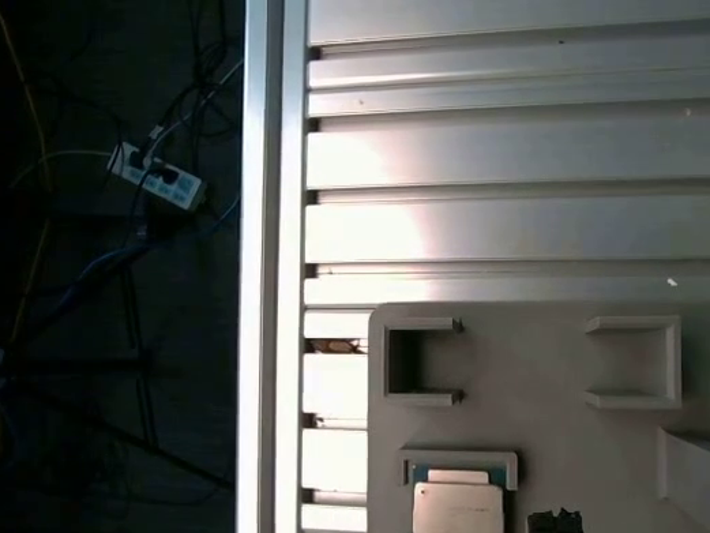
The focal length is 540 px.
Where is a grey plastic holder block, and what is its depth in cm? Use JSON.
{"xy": [643, 341], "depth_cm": 25.5}
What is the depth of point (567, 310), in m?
0.26
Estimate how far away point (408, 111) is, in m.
0.28
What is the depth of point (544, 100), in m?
0.27
